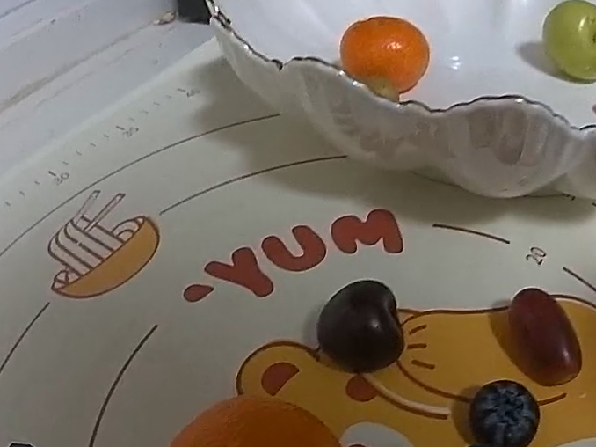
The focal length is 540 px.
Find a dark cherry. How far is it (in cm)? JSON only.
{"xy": [359, 324], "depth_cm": 15.6}
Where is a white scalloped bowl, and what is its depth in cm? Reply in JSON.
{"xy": [517, 152], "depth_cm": 14.9}
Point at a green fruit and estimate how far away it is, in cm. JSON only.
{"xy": [581, 40], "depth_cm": 23.4}
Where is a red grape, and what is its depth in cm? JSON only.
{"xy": [543, 336], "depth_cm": 14.8}
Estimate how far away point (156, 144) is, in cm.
27.7
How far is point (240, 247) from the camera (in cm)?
21.4
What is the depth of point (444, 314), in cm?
17.8
